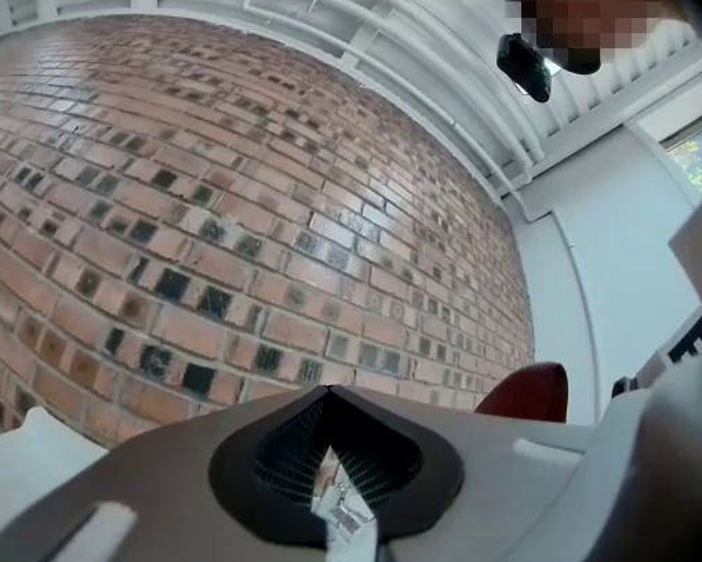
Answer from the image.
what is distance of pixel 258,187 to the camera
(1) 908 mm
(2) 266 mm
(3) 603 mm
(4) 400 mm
4

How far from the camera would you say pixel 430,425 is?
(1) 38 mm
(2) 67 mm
2

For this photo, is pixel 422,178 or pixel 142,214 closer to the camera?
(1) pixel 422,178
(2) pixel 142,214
2

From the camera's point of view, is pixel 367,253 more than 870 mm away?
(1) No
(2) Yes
1

